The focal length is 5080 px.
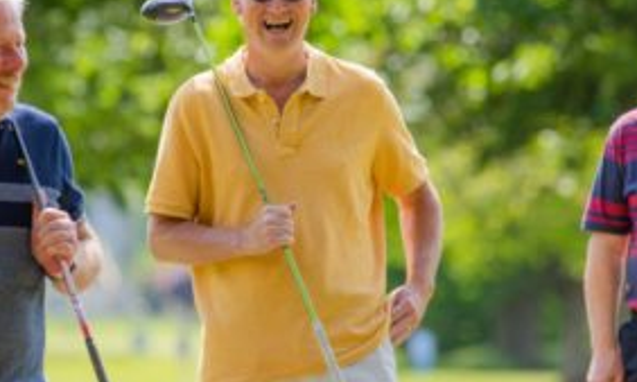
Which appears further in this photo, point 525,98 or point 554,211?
point 554,211

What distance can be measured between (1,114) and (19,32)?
177 mm

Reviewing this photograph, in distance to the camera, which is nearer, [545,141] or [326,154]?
[326,154]

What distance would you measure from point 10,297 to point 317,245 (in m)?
1.64

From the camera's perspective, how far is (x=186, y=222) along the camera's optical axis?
40.5ft

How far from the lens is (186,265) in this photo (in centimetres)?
1231

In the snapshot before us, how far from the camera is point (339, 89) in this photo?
483 inches

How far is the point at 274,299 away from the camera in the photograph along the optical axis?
12.2 metres

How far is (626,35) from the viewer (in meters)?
37.7

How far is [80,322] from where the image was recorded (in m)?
10.6

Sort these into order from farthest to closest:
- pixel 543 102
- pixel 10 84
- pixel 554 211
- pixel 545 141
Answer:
pixel 554 211 → pixel 545 141 → pixel 543 102 → pixel 10 84

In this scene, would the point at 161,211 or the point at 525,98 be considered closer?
the point at 161,211

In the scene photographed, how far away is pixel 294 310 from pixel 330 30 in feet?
116

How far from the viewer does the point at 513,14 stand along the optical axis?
37721 mm

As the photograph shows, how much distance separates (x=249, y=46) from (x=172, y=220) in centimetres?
47

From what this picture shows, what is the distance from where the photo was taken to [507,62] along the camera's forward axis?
1838 inches

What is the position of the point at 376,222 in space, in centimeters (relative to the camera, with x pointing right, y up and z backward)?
(14, -8, -1253)

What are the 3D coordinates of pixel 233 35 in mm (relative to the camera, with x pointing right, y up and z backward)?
(-803, 1478, -48239)

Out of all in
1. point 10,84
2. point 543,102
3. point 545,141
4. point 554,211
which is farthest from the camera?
point 554,211

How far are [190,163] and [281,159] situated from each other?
35cm

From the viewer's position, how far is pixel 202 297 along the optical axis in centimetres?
1244

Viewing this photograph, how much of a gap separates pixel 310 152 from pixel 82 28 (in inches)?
1669

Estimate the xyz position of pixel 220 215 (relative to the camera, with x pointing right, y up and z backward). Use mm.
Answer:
(-238, -60, -12327)
